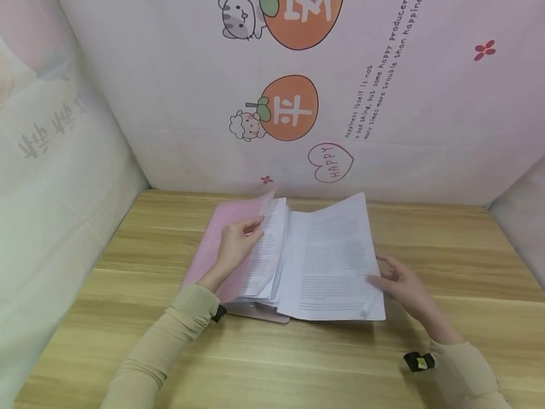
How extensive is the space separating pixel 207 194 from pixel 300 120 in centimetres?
37.4

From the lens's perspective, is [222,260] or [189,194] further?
[189,194]

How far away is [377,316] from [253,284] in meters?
0.225

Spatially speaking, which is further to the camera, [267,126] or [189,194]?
[189,194]

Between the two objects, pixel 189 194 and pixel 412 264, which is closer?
pixel 412 264

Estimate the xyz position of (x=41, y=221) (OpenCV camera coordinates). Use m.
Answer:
(-0.422, 0.034, 0.464)

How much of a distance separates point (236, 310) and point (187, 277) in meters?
0.136

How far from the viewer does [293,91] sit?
1.804 ft

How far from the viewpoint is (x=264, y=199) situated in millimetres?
698

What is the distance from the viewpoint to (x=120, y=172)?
27.95 inches

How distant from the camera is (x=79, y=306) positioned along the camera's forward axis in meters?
0.546

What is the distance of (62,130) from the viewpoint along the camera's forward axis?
51.4 cm

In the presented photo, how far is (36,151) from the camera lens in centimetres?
45.7

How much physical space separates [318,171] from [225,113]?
0.282 meters

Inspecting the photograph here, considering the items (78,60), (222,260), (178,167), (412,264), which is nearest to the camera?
(222,260)

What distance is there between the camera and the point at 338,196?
777 mm

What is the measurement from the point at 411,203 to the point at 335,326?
467mm

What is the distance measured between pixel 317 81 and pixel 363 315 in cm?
48.9

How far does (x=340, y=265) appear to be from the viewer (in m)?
0.578

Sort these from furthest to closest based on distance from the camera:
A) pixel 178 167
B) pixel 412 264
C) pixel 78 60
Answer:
pixel 178 167 → pixel 412 264 → pixel 78 60

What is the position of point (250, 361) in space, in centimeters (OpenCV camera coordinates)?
(-4.2, 32.3, 49.8)

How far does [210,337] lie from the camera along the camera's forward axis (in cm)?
52.4

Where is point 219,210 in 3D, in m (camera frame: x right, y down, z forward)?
(-0.147, 0.018, 0.731)
